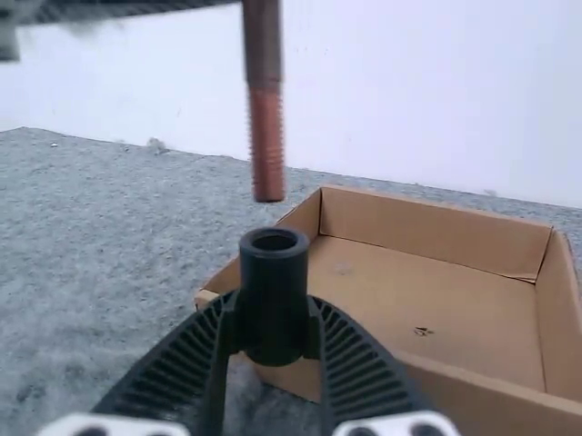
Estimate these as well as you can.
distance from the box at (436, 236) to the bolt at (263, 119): 0.239m.
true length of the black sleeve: 0.042m.
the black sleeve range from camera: 0.113m.
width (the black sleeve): 0.020m.
